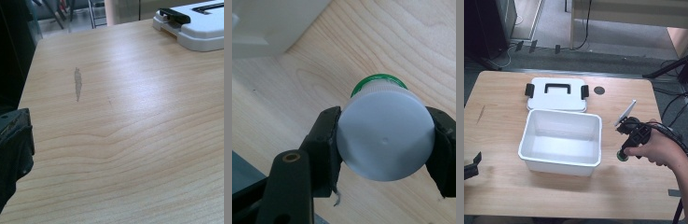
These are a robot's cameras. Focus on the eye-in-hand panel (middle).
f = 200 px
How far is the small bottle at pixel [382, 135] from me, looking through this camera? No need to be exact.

7 cm

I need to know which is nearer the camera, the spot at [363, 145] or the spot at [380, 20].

The spot at [363, 145]

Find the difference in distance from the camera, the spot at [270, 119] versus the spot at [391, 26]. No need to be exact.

5 cm

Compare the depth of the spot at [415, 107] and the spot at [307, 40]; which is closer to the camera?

The spot at [415, 107]

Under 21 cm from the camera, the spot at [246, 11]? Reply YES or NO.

YES

